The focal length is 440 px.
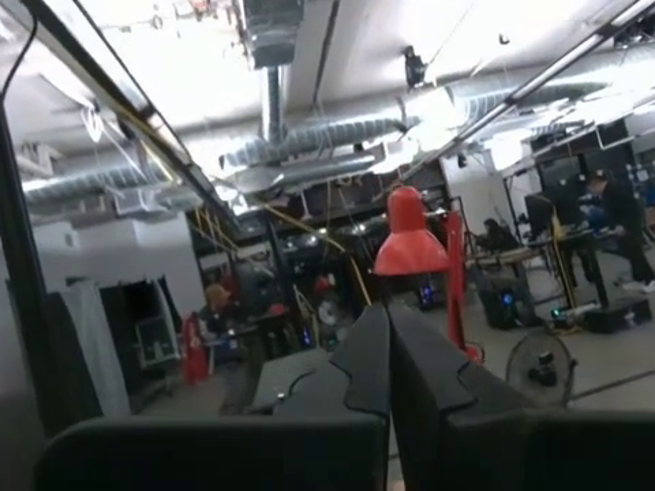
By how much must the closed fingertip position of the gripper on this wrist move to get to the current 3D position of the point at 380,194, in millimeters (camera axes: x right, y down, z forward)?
(654, -666, 5470)

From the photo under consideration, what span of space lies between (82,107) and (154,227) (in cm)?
177.0

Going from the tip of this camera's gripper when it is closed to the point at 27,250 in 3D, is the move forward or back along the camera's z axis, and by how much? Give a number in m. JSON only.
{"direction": "forward", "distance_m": 0.613}

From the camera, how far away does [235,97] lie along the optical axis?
158.28 inches

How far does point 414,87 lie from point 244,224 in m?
2.438

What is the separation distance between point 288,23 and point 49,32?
141.7 cm

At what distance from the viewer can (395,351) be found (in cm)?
8.7

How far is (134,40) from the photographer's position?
295.0 centimetres

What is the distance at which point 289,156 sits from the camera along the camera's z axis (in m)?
4.955

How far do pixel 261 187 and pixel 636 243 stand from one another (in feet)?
13.911

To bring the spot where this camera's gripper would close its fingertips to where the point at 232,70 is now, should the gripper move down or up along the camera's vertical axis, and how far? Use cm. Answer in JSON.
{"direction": "up", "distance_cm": 141.3}

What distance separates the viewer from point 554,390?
2.727m

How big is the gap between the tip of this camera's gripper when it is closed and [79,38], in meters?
2.209

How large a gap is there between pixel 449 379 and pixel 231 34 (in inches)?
134.62

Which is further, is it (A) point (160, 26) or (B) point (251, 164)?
(B) point (251, 164)

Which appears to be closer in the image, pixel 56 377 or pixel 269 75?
pixel 56 377

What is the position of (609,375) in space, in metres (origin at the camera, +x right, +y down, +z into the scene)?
(2.134, 0.986, 3.219)

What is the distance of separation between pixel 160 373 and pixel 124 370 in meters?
0.431

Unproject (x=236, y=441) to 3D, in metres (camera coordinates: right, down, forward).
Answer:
(-0.007, 0.015, 0.035)

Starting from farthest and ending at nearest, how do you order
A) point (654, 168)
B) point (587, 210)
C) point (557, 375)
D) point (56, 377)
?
point (654, 168) > point (587, 210) > point (557, 375) > point (56, 377)

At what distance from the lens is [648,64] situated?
4.884m

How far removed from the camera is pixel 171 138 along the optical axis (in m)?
3.135

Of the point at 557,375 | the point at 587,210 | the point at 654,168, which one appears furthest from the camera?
the point at 654,168

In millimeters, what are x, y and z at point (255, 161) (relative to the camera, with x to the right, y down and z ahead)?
(-763, -901, 4789)

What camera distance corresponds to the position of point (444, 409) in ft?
0.204

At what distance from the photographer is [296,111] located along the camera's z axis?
4742 mm

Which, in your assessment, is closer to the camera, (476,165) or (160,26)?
(160,26)
